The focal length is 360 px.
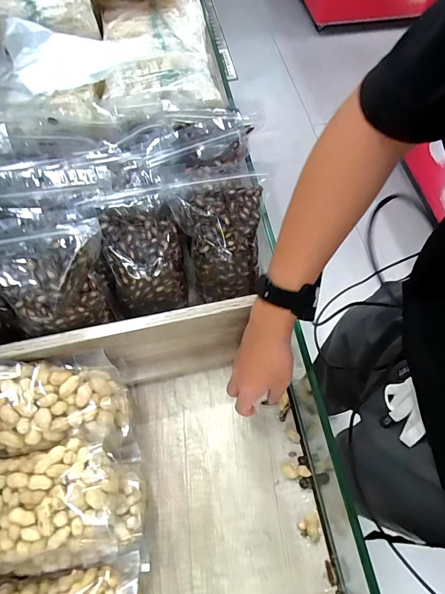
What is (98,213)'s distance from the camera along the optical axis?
464 mm

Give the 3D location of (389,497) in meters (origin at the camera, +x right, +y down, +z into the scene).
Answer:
(0.215, 0.255, 0.460)

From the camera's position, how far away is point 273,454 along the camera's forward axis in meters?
0.500

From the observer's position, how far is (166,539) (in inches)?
18.21

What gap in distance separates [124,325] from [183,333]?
0.082 metres

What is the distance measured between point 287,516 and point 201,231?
0.388 m

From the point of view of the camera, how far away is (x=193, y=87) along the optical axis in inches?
23.18

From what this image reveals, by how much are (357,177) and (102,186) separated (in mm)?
310

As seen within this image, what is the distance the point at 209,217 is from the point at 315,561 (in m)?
0.453

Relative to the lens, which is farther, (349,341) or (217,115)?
(349,341)

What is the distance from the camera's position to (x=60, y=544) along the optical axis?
0.379 meters

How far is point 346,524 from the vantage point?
1.518 ft

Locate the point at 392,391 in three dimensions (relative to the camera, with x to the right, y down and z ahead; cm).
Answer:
(20.5, 11.1, 42.2)

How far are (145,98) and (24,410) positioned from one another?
1.465 ft

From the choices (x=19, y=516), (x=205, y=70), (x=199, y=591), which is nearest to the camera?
(x=19, y=516)

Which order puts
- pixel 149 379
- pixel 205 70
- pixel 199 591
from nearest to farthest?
1. pixel 199 591
2. pixel 149 379
3. pixel 205 70

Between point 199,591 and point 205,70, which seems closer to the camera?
point 199,591

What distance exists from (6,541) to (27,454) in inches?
3.14

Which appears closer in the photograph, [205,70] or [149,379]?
[149,379]

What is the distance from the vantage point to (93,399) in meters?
0.436

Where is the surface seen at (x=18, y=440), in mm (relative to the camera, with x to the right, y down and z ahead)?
(-220, 155, 414)

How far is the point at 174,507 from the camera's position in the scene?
0.477m

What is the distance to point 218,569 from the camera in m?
0.451
